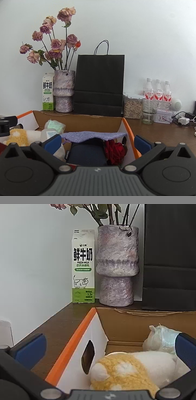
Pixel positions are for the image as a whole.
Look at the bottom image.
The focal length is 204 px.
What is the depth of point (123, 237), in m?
0.578
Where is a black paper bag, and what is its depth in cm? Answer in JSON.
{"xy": [186, 254], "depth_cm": 56.5}
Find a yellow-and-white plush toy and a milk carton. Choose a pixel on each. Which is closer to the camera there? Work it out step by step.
Yellow-and-white plush toy: at (131, 369), depth ≈ 20.3 cm
Milk carton: at (83, 265), depth ≈ 64.0 cm
Compare the depths: 20.3 < 64.0
Answer: yellow-and-white plush toy
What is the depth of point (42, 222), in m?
0.742
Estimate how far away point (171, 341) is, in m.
0.284
